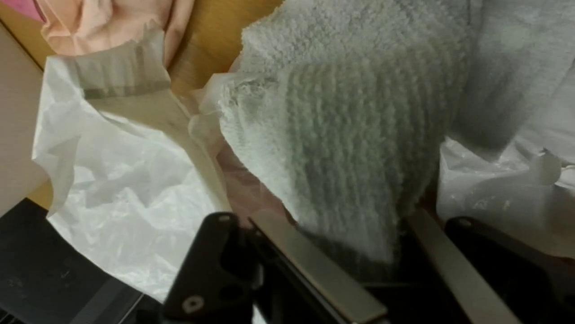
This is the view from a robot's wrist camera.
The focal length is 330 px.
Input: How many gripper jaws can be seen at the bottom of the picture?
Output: Two
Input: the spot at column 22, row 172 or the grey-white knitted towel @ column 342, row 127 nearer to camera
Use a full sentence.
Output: Between the grey-white knitted towel @ column 342, row 127 and the spot at column 22, row 172, the nearer to the camera turns out to be the grey-white knitted towel @ column 342, row 127.
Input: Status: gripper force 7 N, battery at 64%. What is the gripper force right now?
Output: The gripper force is 7 N.
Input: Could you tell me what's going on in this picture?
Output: A black gripper is around a fuzzy grey-white cloth, with white plastic, a peach-coloured cloth and a wooden surface nearby.
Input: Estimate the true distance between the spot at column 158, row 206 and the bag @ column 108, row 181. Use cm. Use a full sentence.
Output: From the spot at column 158, row 206 to the bag @ column 108, row 181 it is 4.1 cm.
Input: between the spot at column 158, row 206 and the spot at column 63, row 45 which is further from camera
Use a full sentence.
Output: When the spot at column 158, row 206 and the spot at column 63, row 45 are compared by camera distance, the farther is the spot at column 63, row 45.
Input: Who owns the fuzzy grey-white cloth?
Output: Can't tell from the photo
